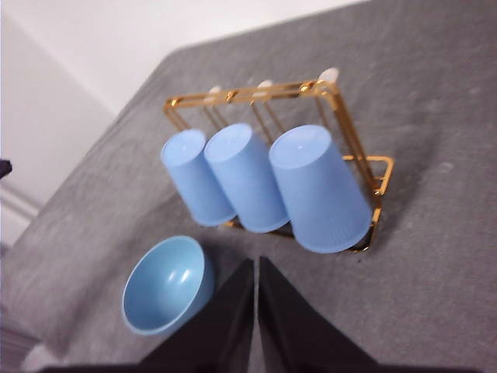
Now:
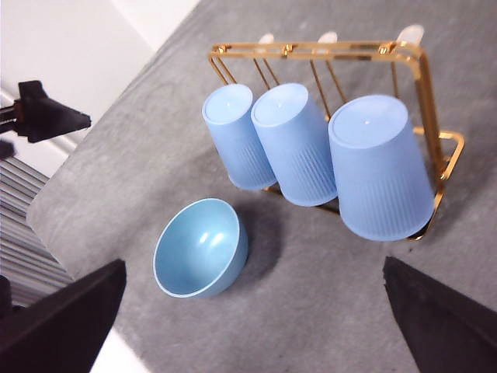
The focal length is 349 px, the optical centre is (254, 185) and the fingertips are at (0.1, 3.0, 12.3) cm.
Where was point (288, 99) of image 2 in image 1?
[235, 136]
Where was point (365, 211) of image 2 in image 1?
[312, 226]
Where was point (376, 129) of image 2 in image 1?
[308, 151]
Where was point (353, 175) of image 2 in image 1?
[295, 193]
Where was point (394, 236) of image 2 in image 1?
[341, 246]
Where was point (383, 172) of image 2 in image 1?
[318, 187]
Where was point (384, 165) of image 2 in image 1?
[318, 180]
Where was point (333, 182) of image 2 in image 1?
[284, 206]
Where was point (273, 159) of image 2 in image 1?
[228, 190]
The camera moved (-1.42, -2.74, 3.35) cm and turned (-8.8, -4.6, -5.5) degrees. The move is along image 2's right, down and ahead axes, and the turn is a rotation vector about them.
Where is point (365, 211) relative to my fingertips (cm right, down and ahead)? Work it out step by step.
Match in image 1: (312, 226)
Lens distortion: small
With the camera's turn undone = (312, 226) rotated by (8.8, 4.6, 5.5) degrees = (339, 179)
Shift in y = 179 - 211 = -32 px
Pixels from centre = 179 - 185 = -6 px
Depth = (focal length * move down - pixels from centre * move ahead) / shift = (349 * (-2.74) - (-6) * 3.35) / (-32) = (-956.26 - (-20.1)) / (-32) = -936.16 / (-32) = 29.3 cm
Right of the camera = (x - centre x) * depth / focal length = (365 - 254) * 29.3 / 349 = 9.3 cm
Down from the camera = (y - centre y) * depth / focal length = (211 - 185) * 29.3 / 349 = 2.2 cm
Offset = (right, down, depth) - fingertips = (9.3, 2.2, 29.3) - (0.1, 3.0, 12.3) = (9.2, -0.8, 17.0) cm
Is that point where the fingertips would close? no
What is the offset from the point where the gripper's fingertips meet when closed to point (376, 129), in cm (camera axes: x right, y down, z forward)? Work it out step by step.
Match in image 1: (308, 151)
Lens distortion: small
With the camera's turn undone = (308, 151) rotated by (8.8, 4.6, 5.5) degrees = (345, 102)
Shift in x = 345 - 376 = -31 px
Pixels from centre = 345 - 254 = 91 px
Depth = (focal length * move right - pixels from centre * move ahead) / shift = (349 * (-1.42) - 91 * 3.35) / (-31) = (-495.58 - 304.85) / (-31) = -800.43 / (-31) = 25.8 cm
Right of the camera = (x - centre x) * depth / focal length = (376 - 254) * 25.8 / 349 = 9.0 cm
Down from the camera = (y - centre y) * depth / focal length = (129 - 185) * 25.8 / 349 = -4.1 cm
Offset = (right, down, depth) - fingertips = (9.0, -4.1, 25.8) - (0.1, 3.0, 12.3) = (8.9, -7.1, 13.5) cm
Is that point where the fingertips would close? no
